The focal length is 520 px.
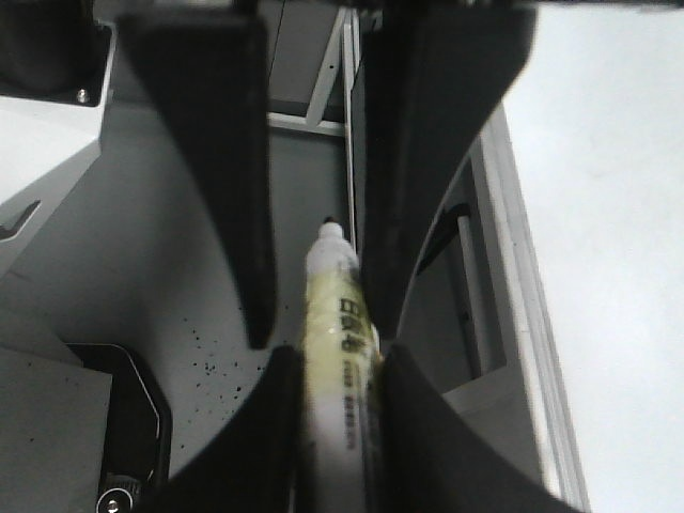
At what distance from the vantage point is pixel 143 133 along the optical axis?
49.55 inches

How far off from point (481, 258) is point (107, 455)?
685mm

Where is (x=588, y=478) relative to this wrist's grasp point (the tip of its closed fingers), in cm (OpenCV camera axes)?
(11.5, 7.9, 13.5)

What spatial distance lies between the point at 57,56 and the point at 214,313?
0.797m

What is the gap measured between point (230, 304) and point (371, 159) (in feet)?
3.401

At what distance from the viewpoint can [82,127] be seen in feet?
1.241

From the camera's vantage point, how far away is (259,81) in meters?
0.086

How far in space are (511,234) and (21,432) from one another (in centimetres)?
54.9

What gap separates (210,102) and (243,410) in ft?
0.168

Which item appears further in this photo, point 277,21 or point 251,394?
point 277,21

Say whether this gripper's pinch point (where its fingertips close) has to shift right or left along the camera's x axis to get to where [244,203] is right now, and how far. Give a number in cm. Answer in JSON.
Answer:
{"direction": "left", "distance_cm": 2.0}

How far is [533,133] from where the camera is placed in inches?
13.17

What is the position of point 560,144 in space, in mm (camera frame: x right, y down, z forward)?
(131, -62, 322)

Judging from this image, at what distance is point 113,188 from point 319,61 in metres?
0.535

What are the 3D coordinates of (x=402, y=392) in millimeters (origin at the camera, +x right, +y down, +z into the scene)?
(10, 25, 90)

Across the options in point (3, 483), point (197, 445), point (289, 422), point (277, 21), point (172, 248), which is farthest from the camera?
point (172, 248)

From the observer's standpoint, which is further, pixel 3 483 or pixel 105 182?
pixel 105 182

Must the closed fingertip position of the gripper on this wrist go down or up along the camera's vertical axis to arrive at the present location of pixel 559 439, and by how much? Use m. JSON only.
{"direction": "down", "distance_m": 0.064}

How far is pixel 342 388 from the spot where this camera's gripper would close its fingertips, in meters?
0.024

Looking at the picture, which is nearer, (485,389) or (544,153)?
(544,153)

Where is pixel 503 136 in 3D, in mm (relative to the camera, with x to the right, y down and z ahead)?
(102, -71, 342)

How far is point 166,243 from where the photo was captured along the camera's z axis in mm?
1148

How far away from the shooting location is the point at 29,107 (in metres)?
0.376

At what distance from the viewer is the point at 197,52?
81 mm

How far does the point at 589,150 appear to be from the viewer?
1.024ft

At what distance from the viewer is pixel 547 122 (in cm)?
33.3

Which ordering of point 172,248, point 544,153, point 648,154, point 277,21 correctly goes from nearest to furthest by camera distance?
point 648,154 < point 544,153 < point 277,21 < point 172,248
